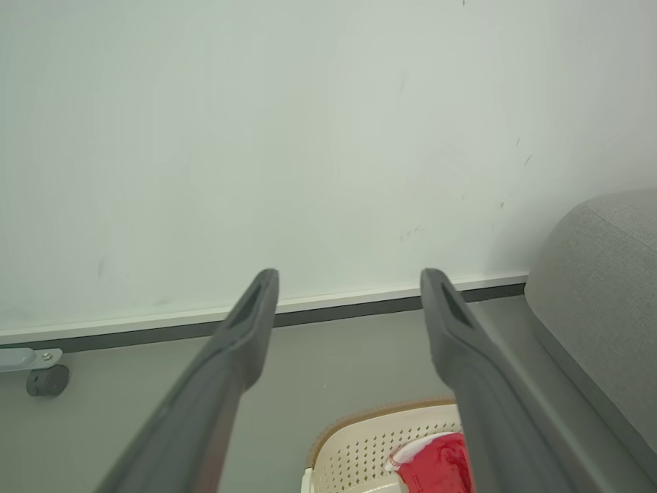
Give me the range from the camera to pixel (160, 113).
52.9 centimeters
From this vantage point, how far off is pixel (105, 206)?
58.3 centimeters
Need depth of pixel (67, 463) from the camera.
52.9 centimeters
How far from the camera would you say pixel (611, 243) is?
49.1 centimeters
